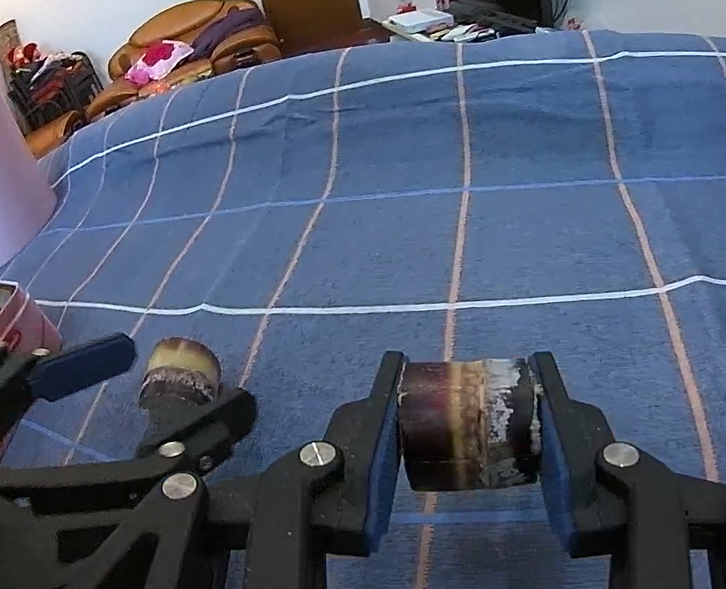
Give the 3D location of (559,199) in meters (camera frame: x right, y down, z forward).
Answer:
(0.102, -0.049, 0.225)

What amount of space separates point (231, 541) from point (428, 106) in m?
0.268

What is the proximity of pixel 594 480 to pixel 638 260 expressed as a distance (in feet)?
0.473

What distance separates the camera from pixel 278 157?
1.030 ft

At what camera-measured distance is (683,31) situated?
2.711ft

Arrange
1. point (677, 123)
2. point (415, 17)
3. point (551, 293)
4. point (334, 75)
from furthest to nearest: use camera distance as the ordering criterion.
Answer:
point (415, 17) > point (334, 75) > point (677, 123) > point (551, 293)

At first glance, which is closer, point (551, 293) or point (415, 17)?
point (551, 293)

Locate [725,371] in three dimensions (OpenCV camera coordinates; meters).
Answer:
(0.125, 0.031, 0.126)

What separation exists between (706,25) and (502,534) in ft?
3.967

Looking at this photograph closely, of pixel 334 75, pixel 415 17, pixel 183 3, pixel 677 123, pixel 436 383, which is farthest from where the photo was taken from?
pixel 183 3

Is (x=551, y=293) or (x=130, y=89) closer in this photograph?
(x=551, y=293)

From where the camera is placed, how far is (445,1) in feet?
6.244

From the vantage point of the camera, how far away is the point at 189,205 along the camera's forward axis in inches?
12.98

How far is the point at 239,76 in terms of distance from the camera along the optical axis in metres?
0.346

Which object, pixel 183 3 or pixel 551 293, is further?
pixel 183 3

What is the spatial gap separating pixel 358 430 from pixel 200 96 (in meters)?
0.356

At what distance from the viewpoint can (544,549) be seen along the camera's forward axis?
0.369ft

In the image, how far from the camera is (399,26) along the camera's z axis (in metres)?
1.854

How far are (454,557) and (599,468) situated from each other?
0.233 ft

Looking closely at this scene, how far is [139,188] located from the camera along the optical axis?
37.0 cm

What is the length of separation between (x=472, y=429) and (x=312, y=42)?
4.403 metres

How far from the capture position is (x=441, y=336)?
0.185m

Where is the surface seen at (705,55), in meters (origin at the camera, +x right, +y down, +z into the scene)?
(0.210, -0.150, 0.205)
